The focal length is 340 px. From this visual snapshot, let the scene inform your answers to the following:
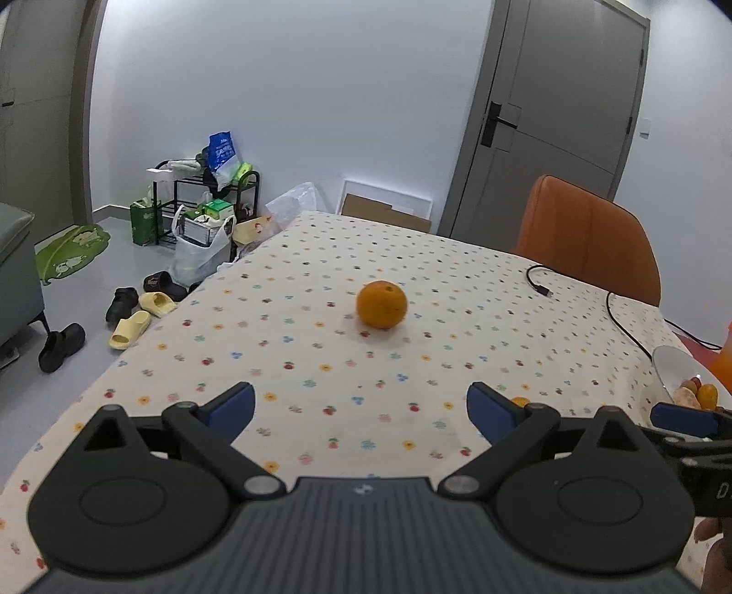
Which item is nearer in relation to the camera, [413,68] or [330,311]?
[330,311]

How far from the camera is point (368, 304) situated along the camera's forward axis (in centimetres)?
27.2

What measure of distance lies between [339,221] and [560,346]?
34.4 cm

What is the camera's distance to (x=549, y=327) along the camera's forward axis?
0.34 meters

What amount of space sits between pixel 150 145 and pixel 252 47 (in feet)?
3.02

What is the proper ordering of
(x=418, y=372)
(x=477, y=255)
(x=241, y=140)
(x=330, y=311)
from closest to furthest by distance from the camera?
(x=418, y=372) → (x=330, y=311) → (x=477, y=255) → (x=241, y=140)

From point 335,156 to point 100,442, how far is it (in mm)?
1731

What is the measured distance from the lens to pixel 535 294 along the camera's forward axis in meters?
0.42

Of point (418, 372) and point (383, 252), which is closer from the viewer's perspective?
point (418, 372)

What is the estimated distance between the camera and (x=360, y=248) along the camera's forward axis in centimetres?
42.4

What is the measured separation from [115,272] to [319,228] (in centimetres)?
166.7

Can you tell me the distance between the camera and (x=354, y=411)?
0.20m

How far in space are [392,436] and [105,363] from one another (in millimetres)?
1303

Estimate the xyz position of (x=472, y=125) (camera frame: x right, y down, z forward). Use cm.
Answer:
(52.0, -86.1, 140.6)

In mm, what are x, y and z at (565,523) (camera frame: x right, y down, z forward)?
(35, 38, 42)

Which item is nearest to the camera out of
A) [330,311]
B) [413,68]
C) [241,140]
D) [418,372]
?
[418,372]

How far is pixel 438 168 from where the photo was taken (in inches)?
60.91

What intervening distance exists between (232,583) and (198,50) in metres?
2.21

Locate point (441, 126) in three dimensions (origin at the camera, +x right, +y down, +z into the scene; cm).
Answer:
(37.4, -85.8, 144.6)

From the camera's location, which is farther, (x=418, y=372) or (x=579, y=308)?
(x=579, y=308)

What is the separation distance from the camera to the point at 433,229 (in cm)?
169.5

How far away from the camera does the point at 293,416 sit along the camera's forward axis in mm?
191

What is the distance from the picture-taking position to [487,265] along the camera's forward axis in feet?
1.52
